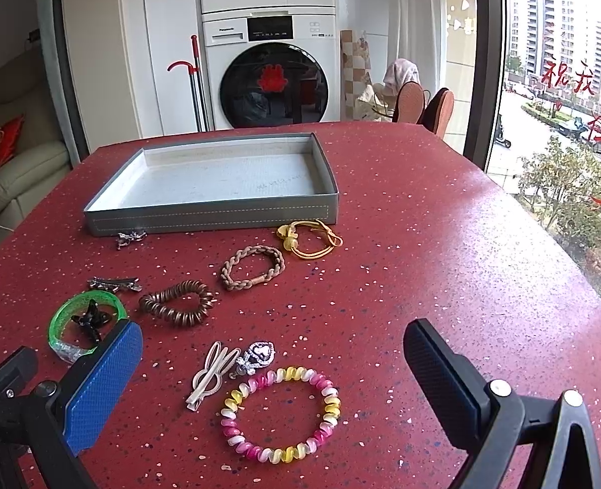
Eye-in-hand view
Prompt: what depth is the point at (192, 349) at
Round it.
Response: That's 21 cm.

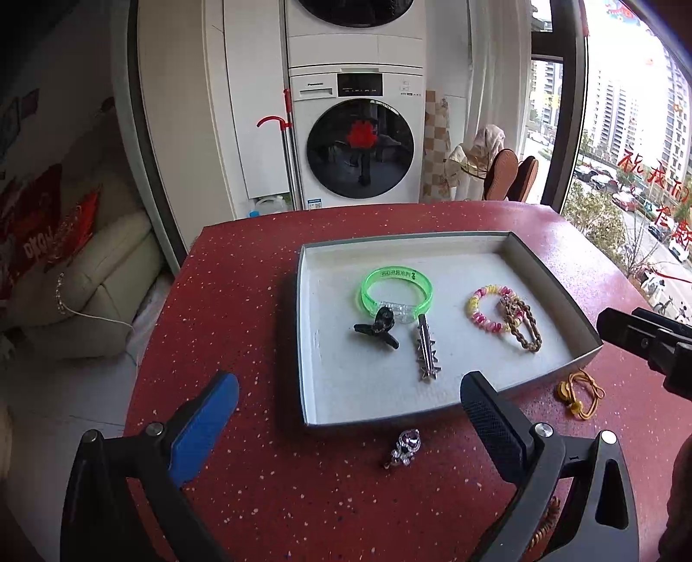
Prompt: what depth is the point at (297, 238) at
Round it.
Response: That's 39 cm.

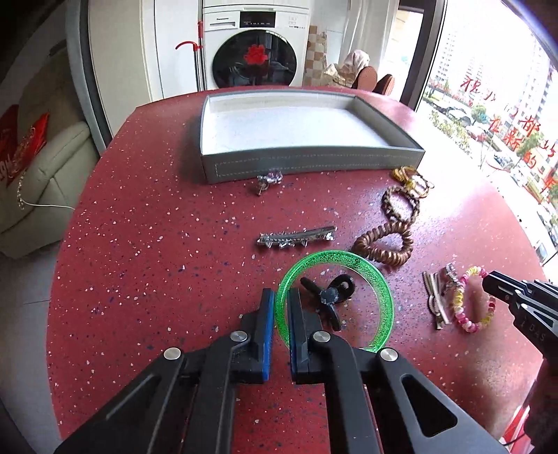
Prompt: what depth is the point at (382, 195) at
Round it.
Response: That's 22 cm.

